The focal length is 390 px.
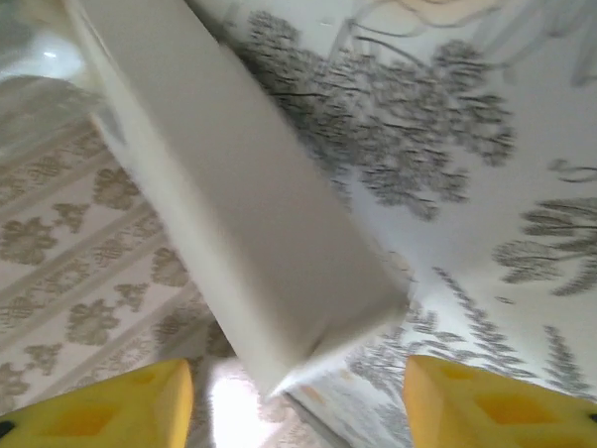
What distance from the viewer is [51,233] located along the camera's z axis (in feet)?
1.722

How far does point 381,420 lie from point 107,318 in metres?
0.444

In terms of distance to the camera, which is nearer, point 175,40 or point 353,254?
point 353,254

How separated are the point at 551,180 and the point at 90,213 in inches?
23.21

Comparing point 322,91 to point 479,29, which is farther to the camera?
point 322,91

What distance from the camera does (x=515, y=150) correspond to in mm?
66

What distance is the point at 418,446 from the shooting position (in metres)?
0.086

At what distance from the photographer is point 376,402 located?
226 millimetres

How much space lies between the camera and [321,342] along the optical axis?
0.074m

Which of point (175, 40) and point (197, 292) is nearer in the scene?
point (175, 40)

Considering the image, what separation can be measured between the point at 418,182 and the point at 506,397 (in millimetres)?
47

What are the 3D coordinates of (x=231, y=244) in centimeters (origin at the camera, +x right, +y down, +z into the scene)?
(-1.4, 0.4, 8.1)

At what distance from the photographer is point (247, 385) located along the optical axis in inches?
24.31

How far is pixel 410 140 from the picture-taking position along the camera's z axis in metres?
0.083

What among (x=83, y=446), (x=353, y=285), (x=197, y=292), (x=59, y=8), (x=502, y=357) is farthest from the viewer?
(x=197, y=292)

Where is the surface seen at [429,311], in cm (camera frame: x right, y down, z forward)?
(4.0, 2.7, 11.9)

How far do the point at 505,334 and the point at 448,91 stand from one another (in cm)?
6.4

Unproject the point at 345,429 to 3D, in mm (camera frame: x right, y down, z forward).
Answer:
(45, 196, 365)

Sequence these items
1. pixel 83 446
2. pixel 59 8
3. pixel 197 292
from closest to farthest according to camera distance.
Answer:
1. pixel 83 446
2. pixel 59 8
3. pixel 197 292

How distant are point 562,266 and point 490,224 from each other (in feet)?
0.048

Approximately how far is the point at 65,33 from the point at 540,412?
0.721ft

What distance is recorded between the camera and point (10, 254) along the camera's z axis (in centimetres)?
50.4

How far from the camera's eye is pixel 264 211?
0.084 meters
